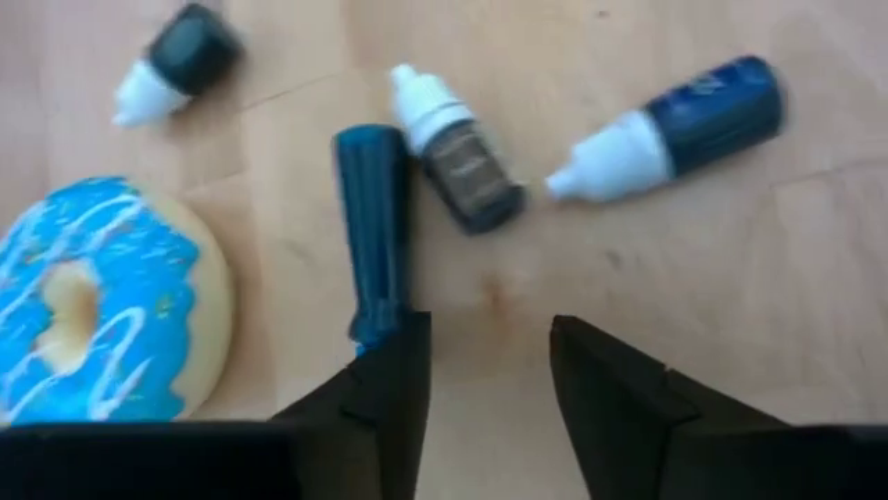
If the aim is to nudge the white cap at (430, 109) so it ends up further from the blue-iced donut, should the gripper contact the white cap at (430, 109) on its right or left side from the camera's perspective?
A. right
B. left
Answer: B
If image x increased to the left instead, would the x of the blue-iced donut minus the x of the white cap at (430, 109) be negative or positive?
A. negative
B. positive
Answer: B
